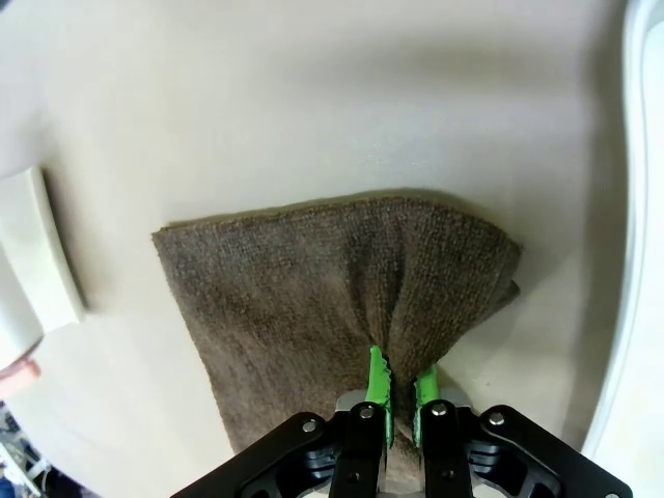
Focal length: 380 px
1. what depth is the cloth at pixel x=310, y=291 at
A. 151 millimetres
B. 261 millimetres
A. 151 millimetres
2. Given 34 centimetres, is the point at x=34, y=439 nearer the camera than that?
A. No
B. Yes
A. No
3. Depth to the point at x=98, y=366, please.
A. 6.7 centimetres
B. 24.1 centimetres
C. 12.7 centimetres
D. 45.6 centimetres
B. 24.1 centimetres
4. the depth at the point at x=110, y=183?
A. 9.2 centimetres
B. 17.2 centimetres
B. 17.2 centimetres
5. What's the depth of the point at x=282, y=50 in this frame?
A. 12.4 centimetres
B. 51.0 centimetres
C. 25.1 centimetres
A. 12.4 centimetres
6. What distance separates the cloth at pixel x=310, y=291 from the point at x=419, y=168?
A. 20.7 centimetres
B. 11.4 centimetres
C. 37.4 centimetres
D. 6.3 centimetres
D. 6.3 centimetres
